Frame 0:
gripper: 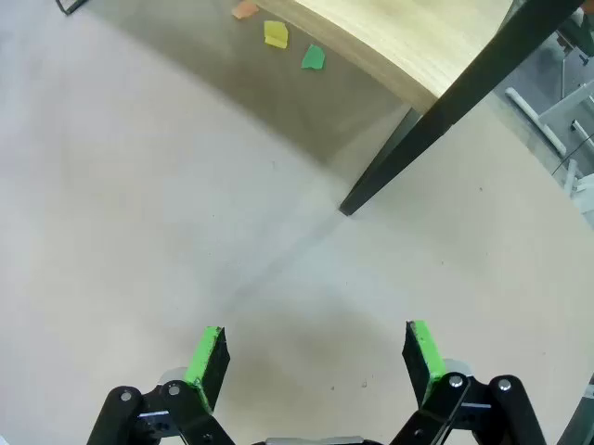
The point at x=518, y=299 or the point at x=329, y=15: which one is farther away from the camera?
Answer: the point at x=518, y=299
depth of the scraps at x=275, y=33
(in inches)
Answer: 11.4 inches
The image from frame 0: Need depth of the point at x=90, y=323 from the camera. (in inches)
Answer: 9.1 inches
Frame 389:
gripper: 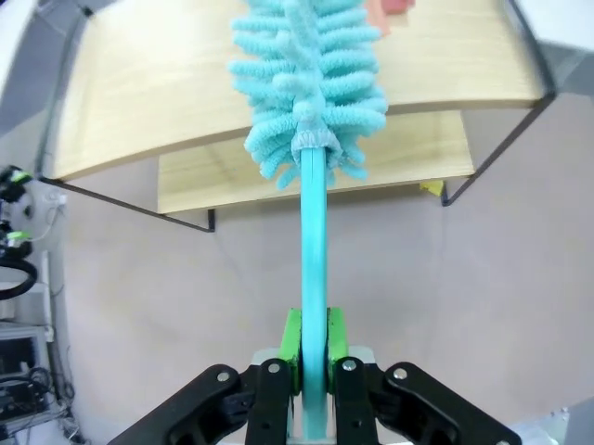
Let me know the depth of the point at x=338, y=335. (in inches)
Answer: 4.7 inches
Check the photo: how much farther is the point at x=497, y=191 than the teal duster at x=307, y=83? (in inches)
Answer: 14.2 inches
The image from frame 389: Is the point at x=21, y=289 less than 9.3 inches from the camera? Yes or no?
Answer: no
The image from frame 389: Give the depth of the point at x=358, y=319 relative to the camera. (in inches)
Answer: 20.0 inches
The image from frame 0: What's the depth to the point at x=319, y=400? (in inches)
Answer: 9.6 inches
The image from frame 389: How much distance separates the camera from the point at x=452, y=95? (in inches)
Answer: 7.1 inches
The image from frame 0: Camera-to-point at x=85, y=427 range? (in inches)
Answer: 8.5 inches
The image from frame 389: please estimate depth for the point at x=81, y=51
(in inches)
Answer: 10.5 inches
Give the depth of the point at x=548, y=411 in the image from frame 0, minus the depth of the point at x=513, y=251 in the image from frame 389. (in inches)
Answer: -8.0 inches
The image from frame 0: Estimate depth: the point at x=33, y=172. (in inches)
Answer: 9.6 inches
